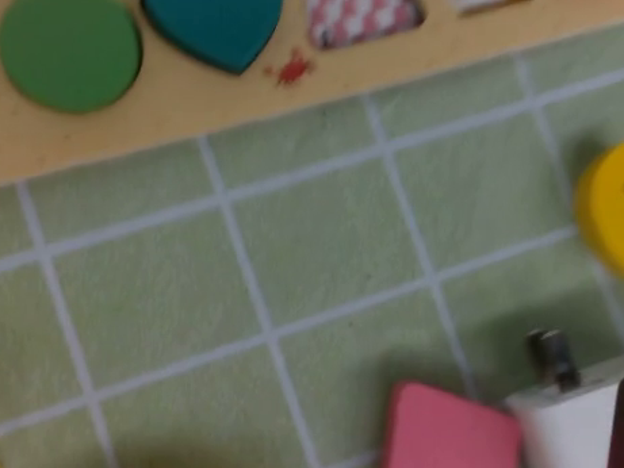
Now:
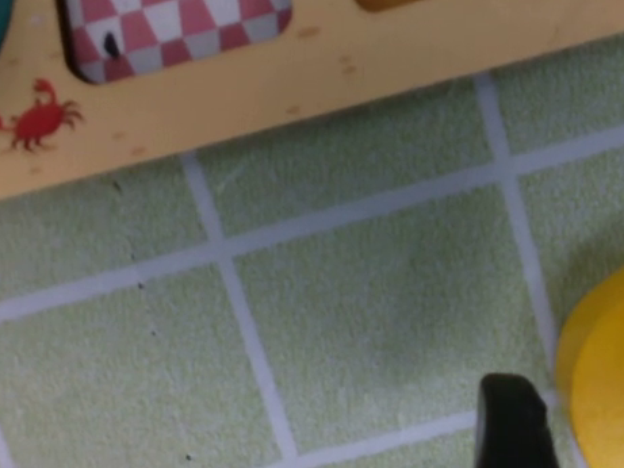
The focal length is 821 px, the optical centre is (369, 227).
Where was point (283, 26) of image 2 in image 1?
[419, 24]
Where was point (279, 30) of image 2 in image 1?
[417, 26]
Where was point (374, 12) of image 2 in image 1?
[465, 19]
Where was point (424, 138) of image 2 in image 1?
[490, 87]
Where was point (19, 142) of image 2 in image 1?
[282, 81]
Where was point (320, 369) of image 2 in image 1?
[443, 218]
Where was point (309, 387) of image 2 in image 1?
[438, 229]
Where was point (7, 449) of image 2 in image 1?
[256, 277]
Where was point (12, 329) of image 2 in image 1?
[262, 200]
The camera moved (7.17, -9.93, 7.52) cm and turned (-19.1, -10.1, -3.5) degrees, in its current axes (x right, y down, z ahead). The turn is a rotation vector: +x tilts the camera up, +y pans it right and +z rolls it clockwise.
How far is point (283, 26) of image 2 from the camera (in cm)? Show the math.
Match in image 1: (419, 24)
Lens distortion: small
Corrected for the turn = (419, 24) rotated by (19.1, 10.1, 3.5) degrees = (613, -310)
Disparity in y = -310 - 26 = -336 px
Pixels from centre = -310 - 227 = -537 px
Depth = (focal length · move down - pixels from centre · move ahead) / disparity = (821 · (-9.93) - (-537) · 7.52) / (-336) = (-8152.53 - (-4038.24)) / (-336) = -4114.29 / (-336) = 12.2 cm
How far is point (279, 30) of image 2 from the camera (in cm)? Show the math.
Match in image 1: (417, 26)
Lens distortion: small
Corrected for the turn = (417, 26) rotated by (19.1, 10.1, 3.5) degrees = (611, -307)
Disparity in y = -307 - 30 = -337 px
Pixels from centre = -307 - 227 = -534 px
Depth = (focal length · move down - pixels from centre · move ahead) / disparity = (821 · (-9.93) - (-534) · 7.52) / (-337) = (-8152.53 - (-4015.68)) / (-337) = -4136.85 / (-337) = 12.3 cm
